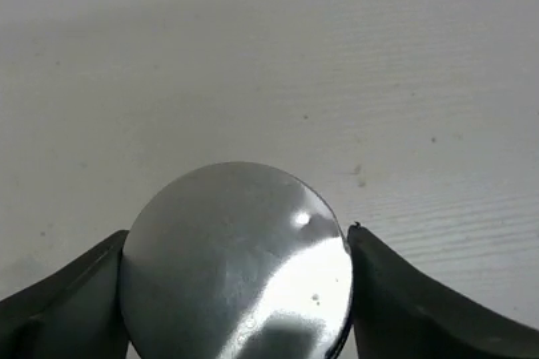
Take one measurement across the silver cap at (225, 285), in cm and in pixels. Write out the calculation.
Real size ~ 5.4 cm
Endpoints: (120, 285), (352, 285)
Size in the image = 352 - 120 = 232 px
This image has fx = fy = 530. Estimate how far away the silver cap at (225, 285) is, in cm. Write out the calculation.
Distance from the camera = focal length * real size / size in the image = 530 * 5.4 / 232 = 12.3 cm
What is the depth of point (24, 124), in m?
0.304
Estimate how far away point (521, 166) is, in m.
0.278
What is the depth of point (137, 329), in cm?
11.9
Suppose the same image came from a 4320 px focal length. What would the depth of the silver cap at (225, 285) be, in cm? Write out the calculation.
Distance from the camera = focal length * real size / size in the image = 4320 * 5.4 / 232 = 100.6 cm
